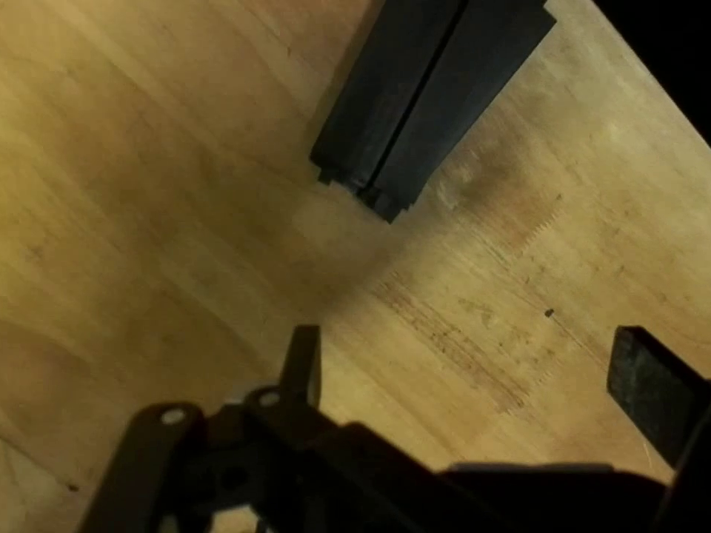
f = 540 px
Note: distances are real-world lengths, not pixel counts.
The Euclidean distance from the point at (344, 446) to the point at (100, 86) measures 0.296 m.
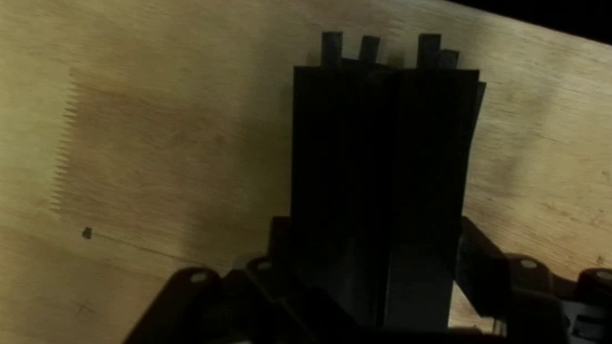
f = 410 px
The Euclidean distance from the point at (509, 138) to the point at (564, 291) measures 0.088 m.
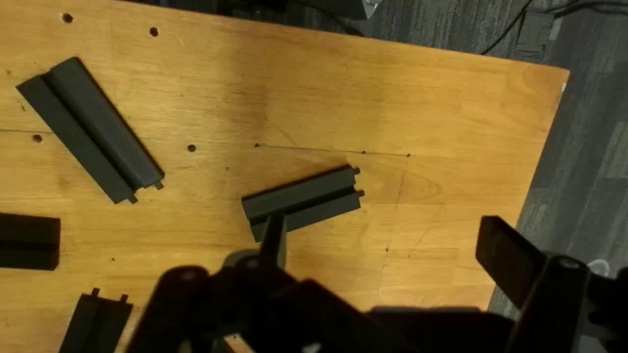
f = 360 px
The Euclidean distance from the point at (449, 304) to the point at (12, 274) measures 0.633 m.
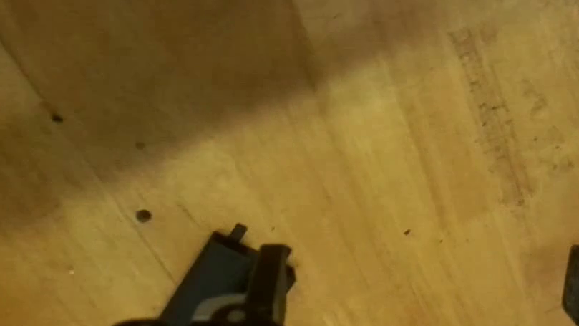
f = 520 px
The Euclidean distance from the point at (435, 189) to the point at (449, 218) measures 0.027 m.
